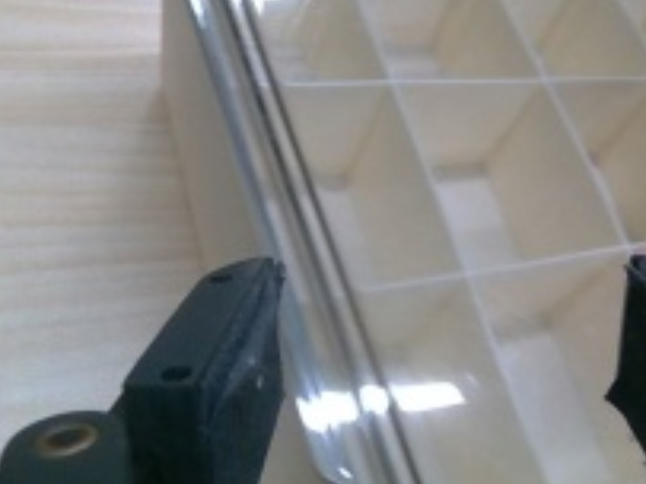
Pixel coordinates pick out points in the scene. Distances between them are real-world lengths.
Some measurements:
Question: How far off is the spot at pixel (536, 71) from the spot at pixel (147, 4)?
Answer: about 5.6 inches

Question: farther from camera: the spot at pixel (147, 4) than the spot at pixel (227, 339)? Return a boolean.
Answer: true

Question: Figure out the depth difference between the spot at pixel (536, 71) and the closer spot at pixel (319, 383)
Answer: about 4.3 inches

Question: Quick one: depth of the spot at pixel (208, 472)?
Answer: about 2.8 inches

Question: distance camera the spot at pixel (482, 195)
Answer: about 10.0 inches

